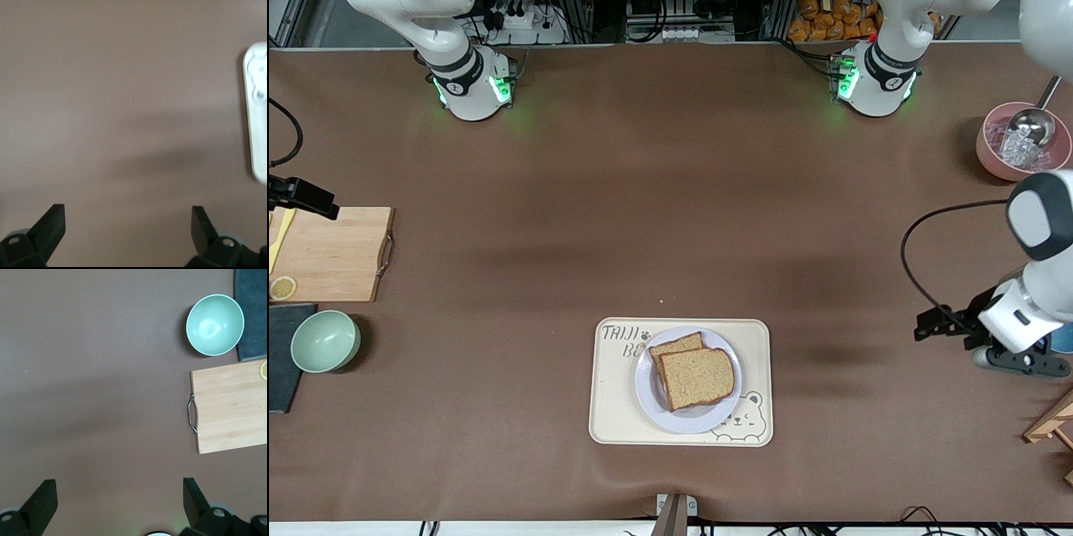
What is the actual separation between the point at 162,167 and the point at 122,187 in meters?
0.082

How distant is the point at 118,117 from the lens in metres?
0.387

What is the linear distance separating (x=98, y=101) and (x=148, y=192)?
0.188 m

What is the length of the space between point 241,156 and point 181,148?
12.6 cm

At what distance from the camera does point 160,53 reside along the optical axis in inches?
15.38

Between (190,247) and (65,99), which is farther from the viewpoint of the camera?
(190,247)

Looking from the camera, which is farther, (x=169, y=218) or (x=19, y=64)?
(x=169, y=218)

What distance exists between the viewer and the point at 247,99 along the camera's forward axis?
1.338 ft

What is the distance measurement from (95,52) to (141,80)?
9.2 cm

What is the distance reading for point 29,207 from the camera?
37.5 cm

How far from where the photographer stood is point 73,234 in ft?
1.259

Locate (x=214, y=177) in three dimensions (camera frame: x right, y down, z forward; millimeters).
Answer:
(156, 84, 409)

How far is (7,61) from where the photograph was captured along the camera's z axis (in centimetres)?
36.5

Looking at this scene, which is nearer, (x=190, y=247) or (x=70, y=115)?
(x=70, y=115)

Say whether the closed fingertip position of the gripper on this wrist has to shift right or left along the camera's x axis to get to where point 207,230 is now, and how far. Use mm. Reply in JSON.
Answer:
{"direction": "right", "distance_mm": 44}

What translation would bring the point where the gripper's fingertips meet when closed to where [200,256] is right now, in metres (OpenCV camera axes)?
(0.032, -0.012, -0.075)

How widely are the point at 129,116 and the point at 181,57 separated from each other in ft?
0.476

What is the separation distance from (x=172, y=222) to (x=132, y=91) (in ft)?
0.833

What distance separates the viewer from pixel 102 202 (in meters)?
0.388

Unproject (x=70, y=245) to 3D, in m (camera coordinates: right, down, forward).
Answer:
(-0.111, 0.199, 0.384)

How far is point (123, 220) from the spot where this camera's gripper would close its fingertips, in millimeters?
247

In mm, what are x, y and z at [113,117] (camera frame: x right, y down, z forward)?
(-35, -29, 386)

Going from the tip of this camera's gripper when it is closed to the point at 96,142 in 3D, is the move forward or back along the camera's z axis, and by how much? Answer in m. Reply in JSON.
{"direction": "forward", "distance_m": 0.220}

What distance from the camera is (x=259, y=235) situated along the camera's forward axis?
0.422 meters

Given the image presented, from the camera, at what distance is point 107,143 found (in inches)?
15.19
